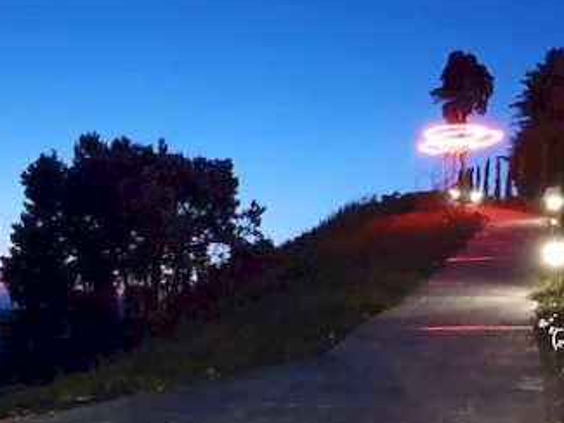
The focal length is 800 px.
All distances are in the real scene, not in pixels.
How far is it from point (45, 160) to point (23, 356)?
7199mm

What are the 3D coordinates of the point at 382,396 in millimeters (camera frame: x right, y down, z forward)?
(938, 1852, 8105)

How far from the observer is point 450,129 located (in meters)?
39.9

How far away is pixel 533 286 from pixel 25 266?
17251 mm

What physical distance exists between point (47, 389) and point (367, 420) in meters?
3.97

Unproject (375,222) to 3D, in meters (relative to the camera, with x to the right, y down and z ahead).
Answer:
(3.44, 0.55, 33.24)

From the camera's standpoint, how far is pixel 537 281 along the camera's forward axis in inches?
629

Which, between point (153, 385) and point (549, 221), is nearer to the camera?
point (153, 385)

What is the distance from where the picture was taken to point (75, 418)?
24.6ft

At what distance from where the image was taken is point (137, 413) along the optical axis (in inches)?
302

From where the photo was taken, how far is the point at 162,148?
99.3 feet

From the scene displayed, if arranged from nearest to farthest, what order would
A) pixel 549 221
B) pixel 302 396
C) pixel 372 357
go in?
1. pixel 302 396
2. pixel 372 357
3. pixel 549 221

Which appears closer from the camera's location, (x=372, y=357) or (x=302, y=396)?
(x=302, y=396)

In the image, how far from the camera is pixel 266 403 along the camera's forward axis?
7946 millimetres

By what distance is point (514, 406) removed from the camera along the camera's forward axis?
24.6 feet

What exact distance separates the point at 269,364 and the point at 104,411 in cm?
272

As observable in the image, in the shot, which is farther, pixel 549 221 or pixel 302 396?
pixel 549 221

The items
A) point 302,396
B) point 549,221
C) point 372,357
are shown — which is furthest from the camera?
point 549,221

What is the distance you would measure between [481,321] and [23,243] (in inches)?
742

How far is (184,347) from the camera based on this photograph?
11.8m

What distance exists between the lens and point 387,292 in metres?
15.2

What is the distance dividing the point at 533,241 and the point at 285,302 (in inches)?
358

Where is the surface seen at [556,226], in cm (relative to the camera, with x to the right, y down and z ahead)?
(658, 47, 2161)
